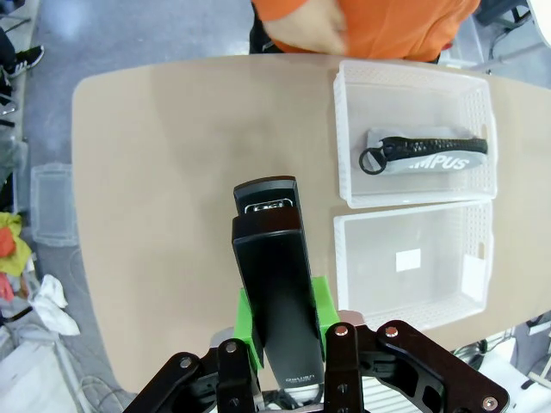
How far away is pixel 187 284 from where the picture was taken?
0.493m

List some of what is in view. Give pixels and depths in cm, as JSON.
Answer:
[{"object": "stapler", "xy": [269, 275], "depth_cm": 11.9}]

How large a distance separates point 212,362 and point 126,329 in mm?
484

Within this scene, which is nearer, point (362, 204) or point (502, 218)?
point (362, 204)

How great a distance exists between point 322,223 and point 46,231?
1.423 meters

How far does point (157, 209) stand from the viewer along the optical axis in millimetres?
474

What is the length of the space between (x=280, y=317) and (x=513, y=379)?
894mm

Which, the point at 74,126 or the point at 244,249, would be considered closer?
the point at 244,249

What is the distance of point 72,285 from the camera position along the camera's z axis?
1309 millimetres

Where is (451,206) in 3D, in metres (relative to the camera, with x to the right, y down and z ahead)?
(0.280, -0.008, 0.443)

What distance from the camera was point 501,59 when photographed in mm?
927

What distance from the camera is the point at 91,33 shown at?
3.897ft

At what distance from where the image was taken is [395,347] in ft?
0.303

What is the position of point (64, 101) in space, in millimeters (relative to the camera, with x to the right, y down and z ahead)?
(-1036, -536, 1218)

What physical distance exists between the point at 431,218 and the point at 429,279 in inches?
4.53

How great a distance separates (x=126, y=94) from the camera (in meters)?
0.447

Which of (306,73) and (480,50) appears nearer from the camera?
(306,73)

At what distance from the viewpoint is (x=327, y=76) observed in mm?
475
